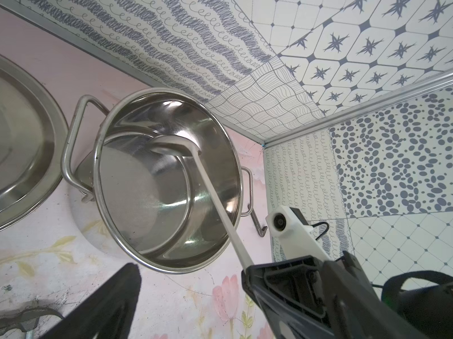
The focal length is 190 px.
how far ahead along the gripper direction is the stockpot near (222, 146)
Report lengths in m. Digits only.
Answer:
0.316
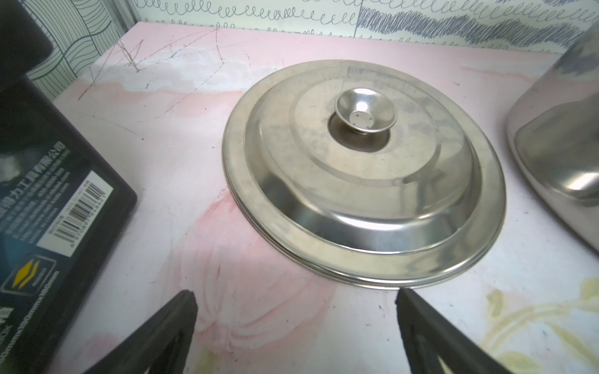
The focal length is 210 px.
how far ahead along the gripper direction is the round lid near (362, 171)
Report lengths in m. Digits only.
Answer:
0.094
